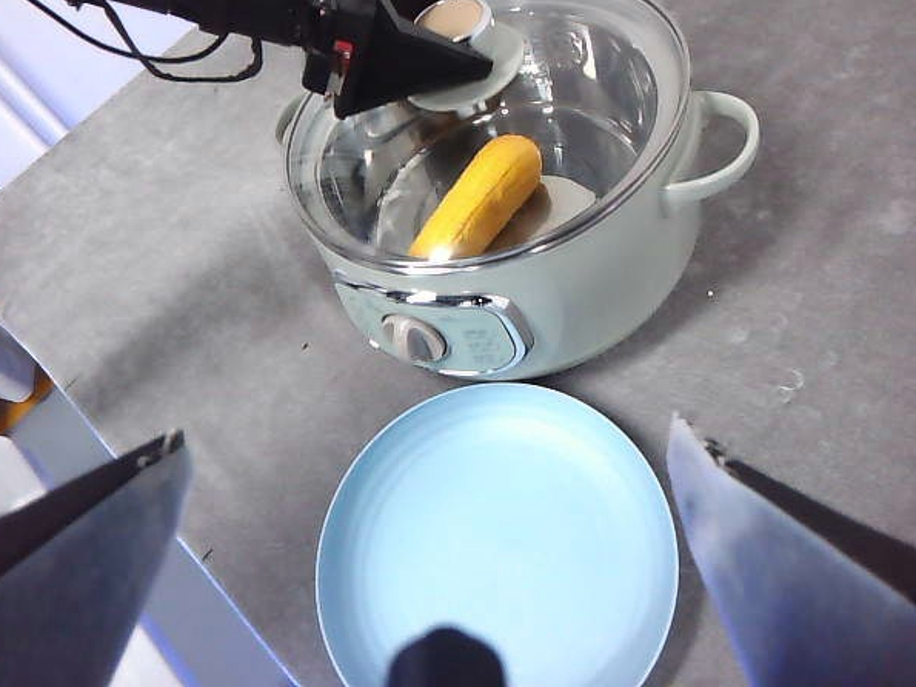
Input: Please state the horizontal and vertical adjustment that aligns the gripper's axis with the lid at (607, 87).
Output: Right 11.1 centimetres / up 4.7 centimetres.
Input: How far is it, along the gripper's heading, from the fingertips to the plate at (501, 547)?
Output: 20.4 centimetres.
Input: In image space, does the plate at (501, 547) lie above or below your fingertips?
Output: Below.
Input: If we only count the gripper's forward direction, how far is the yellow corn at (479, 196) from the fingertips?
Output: 32.2 centimetres.
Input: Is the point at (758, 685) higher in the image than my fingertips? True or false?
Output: False.
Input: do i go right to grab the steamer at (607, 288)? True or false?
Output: True.
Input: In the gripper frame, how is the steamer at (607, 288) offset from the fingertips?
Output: Right 9.4 centimetres / down 5.1 centimetres / forward 24.1 centimetres.
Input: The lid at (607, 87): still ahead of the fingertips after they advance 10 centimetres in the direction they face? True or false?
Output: True.
